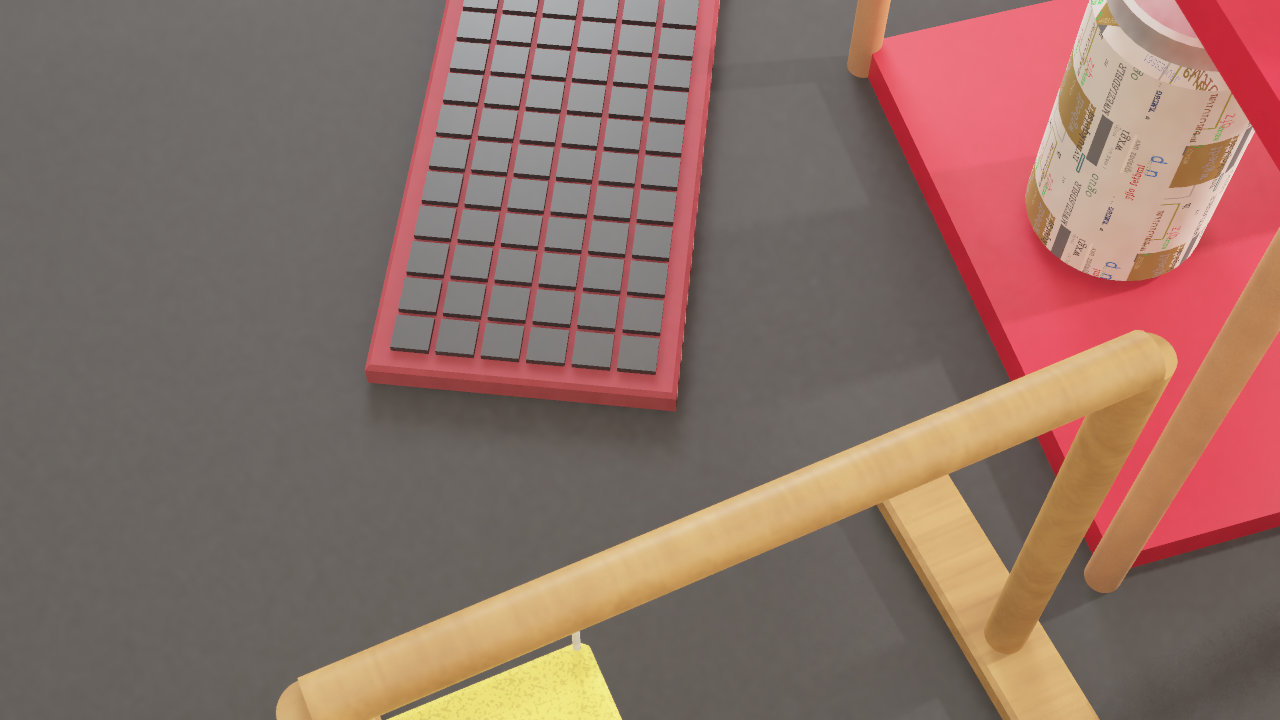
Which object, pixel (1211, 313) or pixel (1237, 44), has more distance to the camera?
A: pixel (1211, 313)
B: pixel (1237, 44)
A

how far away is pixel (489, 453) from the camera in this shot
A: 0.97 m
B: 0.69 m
B

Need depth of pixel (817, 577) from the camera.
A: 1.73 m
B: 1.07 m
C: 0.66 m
C

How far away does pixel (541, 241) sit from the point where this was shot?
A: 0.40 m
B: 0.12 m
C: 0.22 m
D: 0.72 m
D

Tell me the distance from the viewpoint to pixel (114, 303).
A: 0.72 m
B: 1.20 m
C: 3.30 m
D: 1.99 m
A

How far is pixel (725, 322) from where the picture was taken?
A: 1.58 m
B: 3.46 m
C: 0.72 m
C

